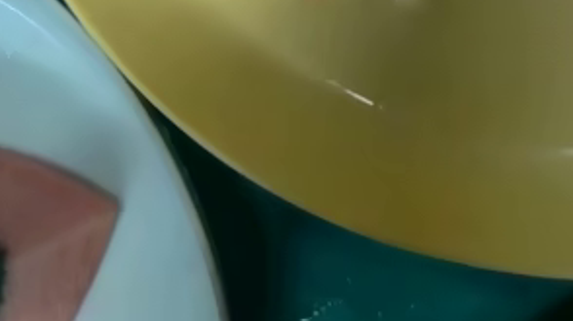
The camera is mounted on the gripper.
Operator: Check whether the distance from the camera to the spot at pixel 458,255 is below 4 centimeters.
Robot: no
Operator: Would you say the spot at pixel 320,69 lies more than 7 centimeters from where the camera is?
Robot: yes
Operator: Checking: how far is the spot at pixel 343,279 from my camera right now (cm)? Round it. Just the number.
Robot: 13
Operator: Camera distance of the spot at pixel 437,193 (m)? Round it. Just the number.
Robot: 0.10
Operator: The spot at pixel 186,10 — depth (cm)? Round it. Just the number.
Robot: 11
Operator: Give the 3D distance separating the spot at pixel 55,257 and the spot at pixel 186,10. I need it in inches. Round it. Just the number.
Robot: 2
